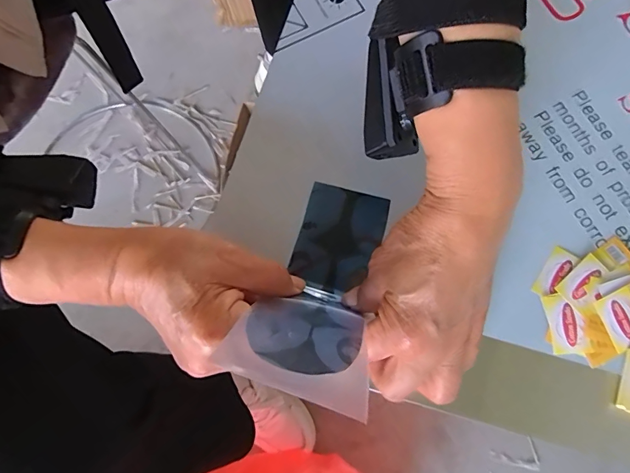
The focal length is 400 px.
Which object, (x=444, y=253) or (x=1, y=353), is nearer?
(x=444, y=253)

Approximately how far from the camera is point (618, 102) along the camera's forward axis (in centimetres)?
30.3

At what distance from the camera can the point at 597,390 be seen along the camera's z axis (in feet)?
0.874

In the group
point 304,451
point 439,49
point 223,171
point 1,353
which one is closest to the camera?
point 439,49

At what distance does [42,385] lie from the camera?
0.903 ft

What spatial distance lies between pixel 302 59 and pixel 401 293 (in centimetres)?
22.6

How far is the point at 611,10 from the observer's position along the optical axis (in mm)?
321

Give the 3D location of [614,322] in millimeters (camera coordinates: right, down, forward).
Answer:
(209, 60, 264)

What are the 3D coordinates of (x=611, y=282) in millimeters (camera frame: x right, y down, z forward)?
(210, 32, 269)

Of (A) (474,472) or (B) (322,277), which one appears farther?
(A) (474,472)

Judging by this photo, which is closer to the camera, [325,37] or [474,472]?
[325,37]

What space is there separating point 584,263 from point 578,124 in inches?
4.41

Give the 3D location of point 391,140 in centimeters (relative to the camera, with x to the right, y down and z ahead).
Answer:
(4.6, -5.7, 23.7)

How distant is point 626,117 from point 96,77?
2.983 ft

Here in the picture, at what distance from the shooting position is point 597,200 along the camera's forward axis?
0.288 meters

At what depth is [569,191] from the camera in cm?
29.2

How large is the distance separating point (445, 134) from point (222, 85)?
2.454 feet

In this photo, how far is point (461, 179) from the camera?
7.54 inches

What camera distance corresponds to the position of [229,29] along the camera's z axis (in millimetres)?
866

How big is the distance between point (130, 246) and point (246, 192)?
10.2 cm

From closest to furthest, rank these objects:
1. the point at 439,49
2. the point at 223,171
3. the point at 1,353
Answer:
the point at 439,49 < the point at 1,353 < the point at 223,171

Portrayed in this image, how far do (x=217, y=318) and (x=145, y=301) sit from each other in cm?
4.7

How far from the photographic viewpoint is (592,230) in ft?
0.933
